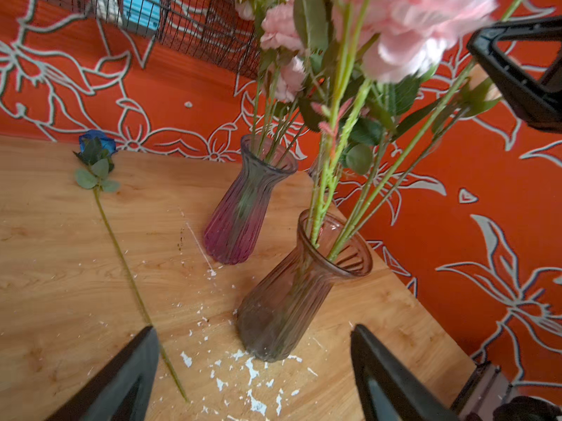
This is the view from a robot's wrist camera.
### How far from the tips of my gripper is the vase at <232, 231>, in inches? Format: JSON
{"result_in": 13.1}

